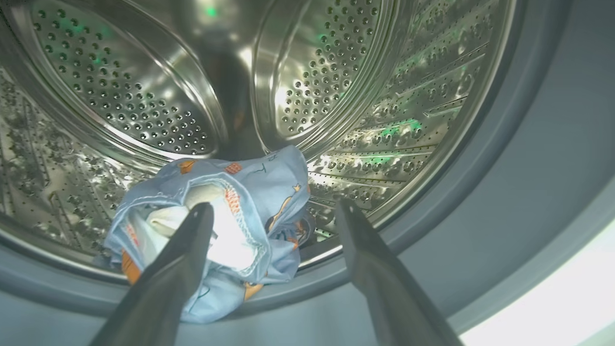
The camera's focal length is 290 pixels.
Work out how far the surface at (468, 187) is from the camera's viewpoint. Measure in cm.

16.4 centimeters

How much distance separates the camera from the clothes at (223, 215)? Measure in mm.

160 millimeters

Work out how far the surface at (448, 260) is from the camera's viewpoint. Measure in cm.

15.8 centimeters

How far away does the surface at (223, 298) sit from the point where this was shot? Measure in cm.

18.8 centimeters

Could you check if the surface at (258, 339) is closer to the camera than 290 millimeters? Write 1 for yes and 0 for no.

1

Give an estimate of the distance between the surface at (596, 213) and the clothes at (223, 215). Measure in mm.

169 millimeters

